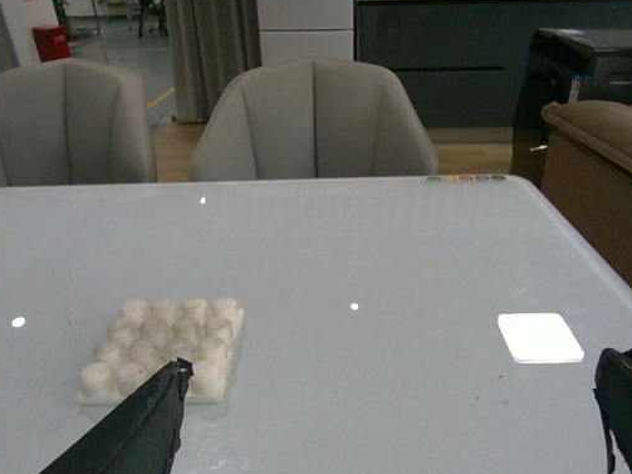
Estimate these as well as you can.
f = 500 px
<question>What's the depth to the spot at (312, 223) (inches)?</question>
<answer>30 inches</answer>
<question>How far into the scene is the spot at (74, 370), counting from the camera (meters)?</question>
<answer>0.47 meters</answer>
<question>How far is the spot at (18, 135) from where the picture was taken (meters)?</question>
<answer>1.07 meters</answer>
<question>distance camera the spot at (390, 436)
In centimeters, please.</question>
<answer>40 centimeters</answer>
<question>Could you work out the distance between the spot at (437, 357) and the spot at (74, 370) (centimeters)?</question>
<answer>35 centimeters</answer>
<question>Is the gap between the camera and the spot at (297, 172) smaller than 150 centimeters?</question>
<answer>yes</answer>
